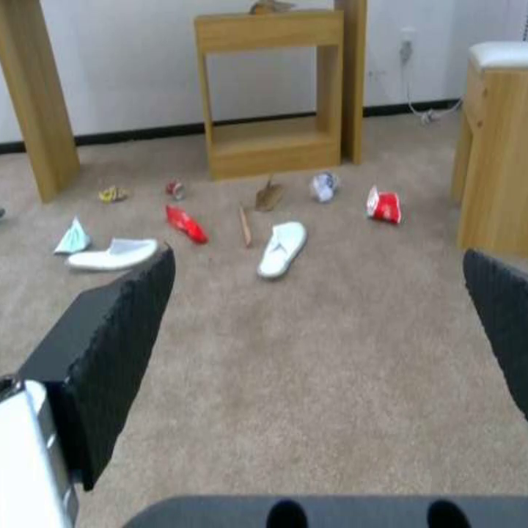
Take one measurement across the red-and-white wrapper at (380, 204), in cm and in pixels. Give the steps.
Actual size ~ 11.6 cm
Edges: (367, 200), (400, 210)
Apparent size = sqrt((400 - 367)**2 + (210 - 200)**2) = 34 px
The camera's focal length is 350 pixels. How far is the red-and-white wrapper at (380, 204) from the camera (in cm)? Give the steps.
Distance = focal length * actual size / apparent size = 350 * 11.6 / 34 = 119.4 cm
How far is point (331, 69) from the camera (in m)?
1.52
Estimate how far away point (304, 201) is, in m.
1.35
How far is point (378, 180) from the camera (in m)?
1.47
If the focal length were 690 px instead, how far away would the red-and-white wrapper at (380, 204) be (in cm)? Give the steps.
Distance = focal length * actual size / apparent size = 690 * 11.6 / 34 = 235.4 cm
